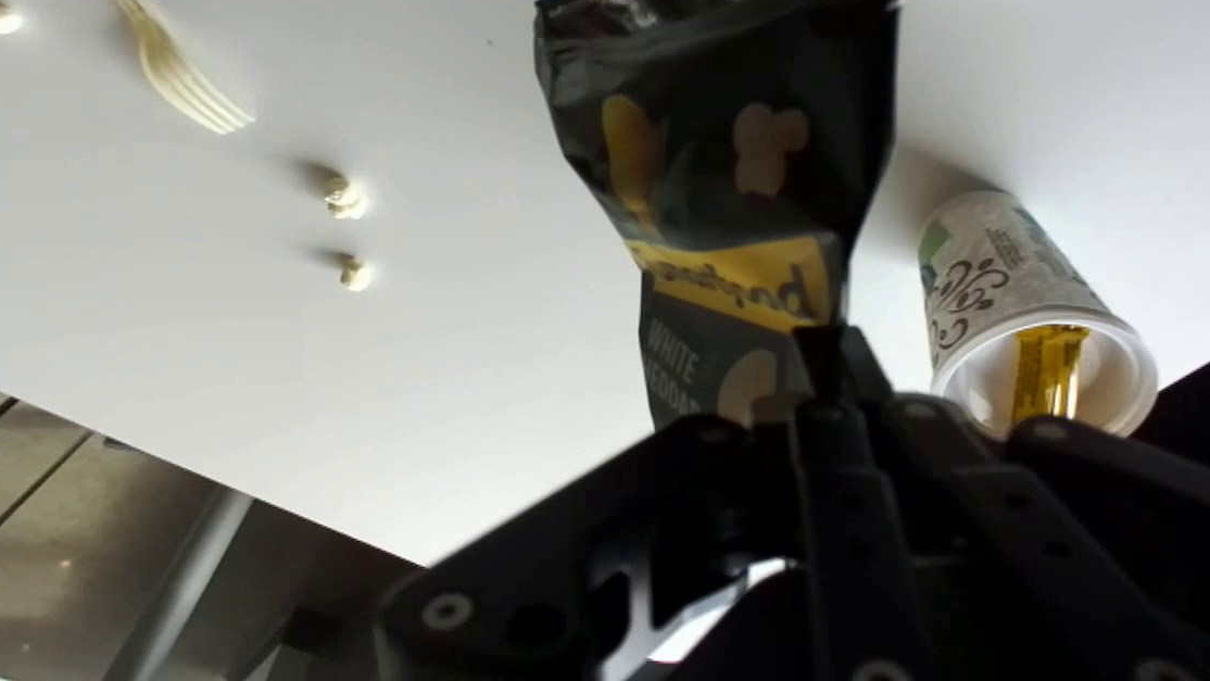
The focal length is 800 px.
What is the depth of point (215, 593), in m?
2.15
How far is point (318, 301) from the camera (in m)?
0.48
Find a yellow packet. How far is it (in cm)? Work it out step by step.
Location: (1049, 373)
Edge pixels: (1016, 373), (1078, 378)
Apparent size = sqrt((1078 - 1016)^2 + (378 - 373)^2) = 62 px
Actual size: about 2.4 cm
Distance from the camera = focal length * actual size / apparent size = 800 * 2.4 / 62 = 31.0 cm
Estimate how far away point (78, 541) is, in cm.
199.0
